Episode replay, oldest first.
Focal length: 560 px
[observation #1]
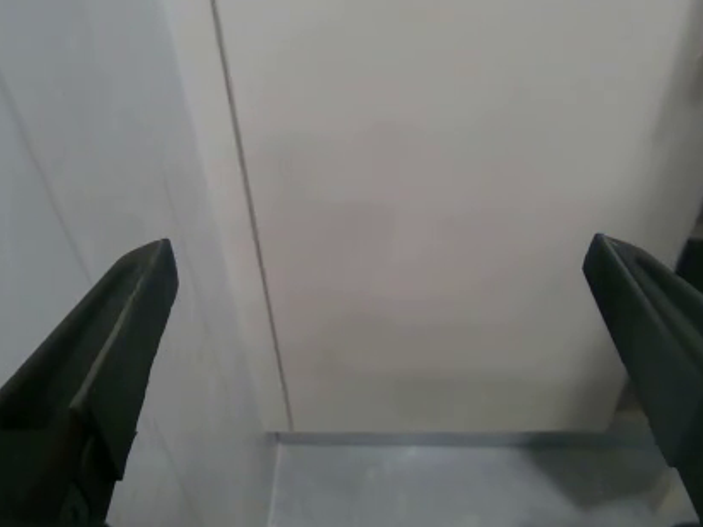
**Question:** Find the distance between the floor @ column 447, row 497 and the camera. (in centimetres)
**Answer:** About 72 cm.

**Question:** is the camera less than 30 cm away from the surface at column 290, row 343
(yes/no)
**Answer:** No.

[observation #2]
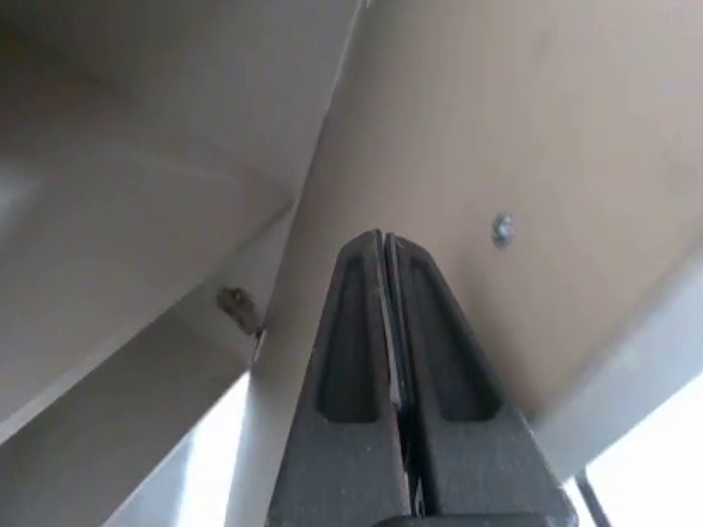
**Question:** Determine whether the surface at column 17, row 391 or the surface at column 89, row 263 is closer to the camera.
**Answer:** The surface at column 17, row 391.

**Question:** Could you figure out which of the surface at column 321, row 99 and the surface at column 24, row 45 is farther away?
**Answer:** The surface at column 24, row 45.

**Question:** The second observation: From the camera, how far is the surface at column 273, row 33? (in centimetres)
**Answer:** About 42 cm.

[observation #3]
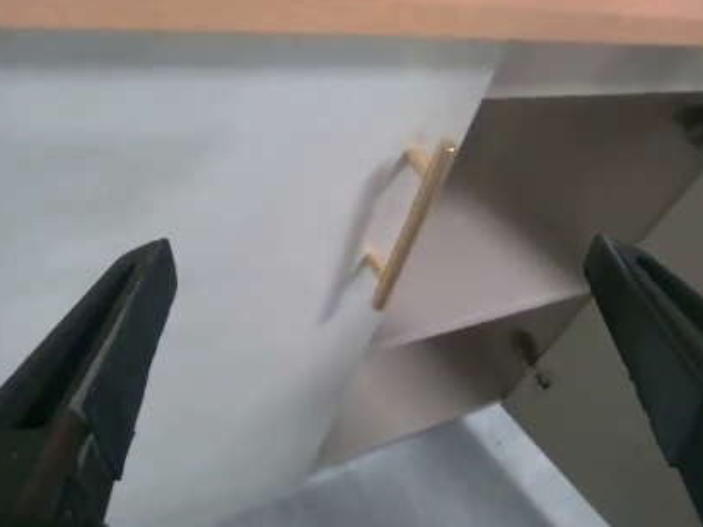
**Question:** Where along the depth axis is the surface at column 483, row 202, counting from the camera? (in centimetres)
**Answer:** About 77 cm.

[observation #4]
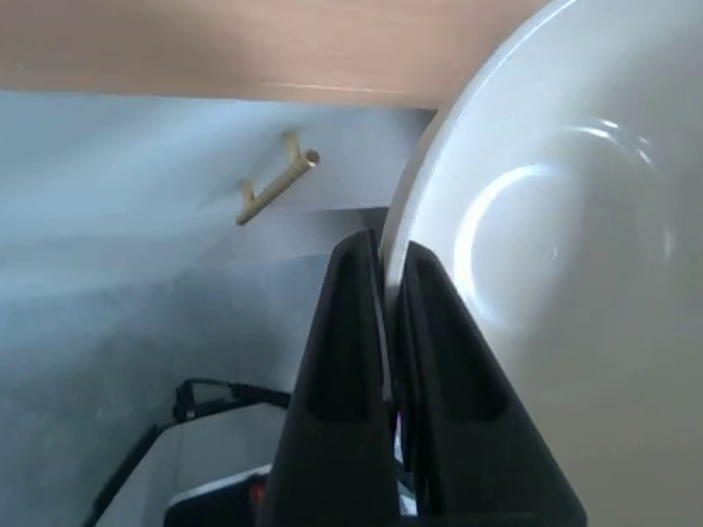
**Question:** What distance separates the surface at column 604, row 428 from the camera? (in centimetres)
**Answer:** About 16 cm.

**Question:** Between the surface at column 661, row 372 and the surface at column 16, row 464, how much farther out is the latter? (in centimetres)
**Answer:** About 64 cm.

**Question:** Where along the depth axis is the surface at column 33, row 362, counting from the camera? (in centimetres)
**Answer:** About 82 cm.

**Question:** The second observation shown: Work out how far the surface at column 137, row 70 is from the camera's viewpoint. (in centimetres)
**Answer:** About 48 cm.

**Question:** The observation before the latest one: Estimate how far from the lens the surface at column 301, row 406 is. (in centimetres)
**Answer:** About 53 cm.

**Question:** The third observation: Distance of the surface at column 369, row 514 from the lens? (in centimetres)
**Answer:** About 82 cm.

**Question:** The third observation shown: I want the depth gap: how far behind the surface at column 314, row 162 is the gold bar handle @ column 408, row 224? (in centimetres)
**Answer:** About 7 cm.

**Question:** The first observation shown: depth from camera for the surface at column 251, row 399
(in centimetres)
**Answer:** About 59 cm.

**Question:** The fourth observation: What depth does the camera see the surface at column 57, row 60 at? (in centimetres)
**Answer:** About 20 cm.

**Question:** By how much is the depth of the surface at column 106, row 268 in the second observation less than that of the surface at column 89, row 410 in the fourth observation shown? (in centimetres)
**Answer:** 49 cm.

